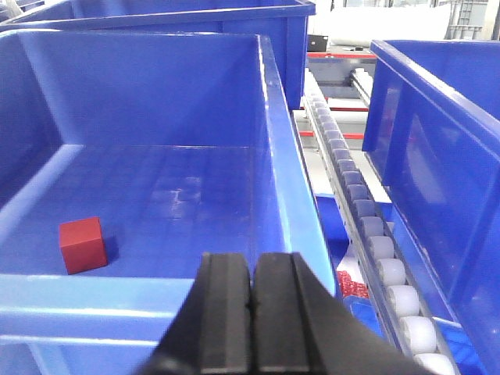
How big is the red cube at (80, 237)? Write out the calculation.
Physical size: about 4.8 cm
Edge pixels: (76, 220), (88, 270)
Size in pixels = sqrt((88 - 76)^2 + (270 - 220)^2) = 51 px
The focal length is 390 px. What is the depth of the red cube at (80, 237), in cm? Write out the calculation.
Depth = focal length * physical size / size in pixels = 390 * 4.8 / 51 = 36.7 cm
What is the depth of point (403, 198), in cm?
46.4
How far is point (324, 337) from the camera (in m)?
0.073
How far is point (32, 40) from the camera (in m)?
0.524
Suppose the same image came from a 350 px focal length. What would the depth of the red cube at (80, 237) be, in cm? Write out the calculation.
Depth = focal length * physical size / size in pixels = 350 * 4.8 / 51 = 32.9 cm
